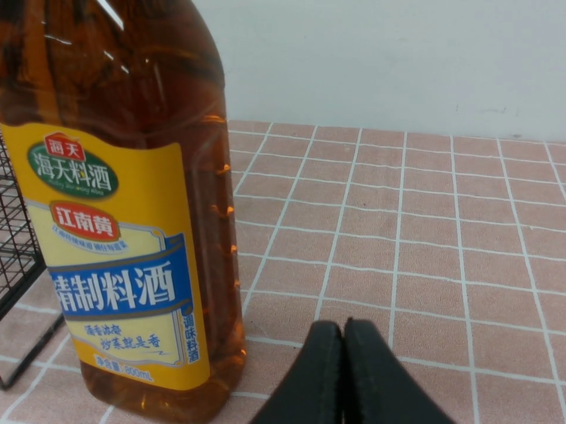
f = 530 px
Input: Could you estimate how much farther point x=279, y=321 is from the camera than point x=55, y=209 in inches? Tell me briefly.
Output: Looks like 5.0 inches.
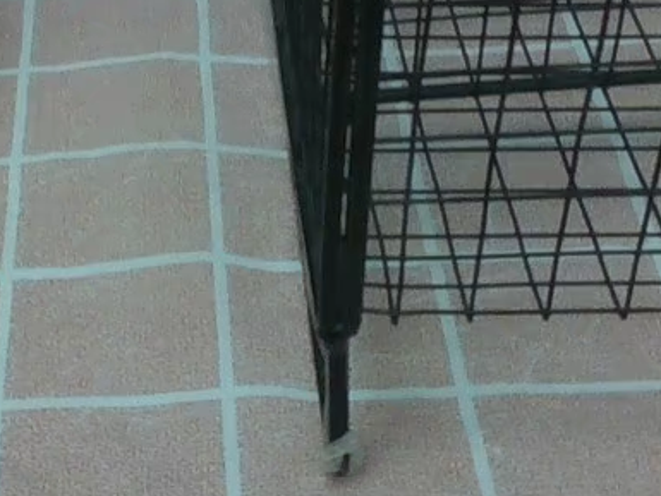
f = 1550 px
Input: Could you estimate how much farther point x=632, y=242 is from the camera than point x=347, y=417 in inches? Tell me briefly.
Output: Looks like 2.4 inches.
